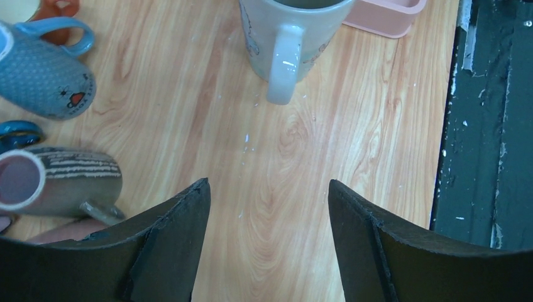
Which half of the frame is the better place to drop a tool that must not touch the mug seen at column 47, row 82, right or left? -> right
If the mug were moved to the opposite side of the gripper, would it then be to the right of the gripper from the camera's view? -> yes
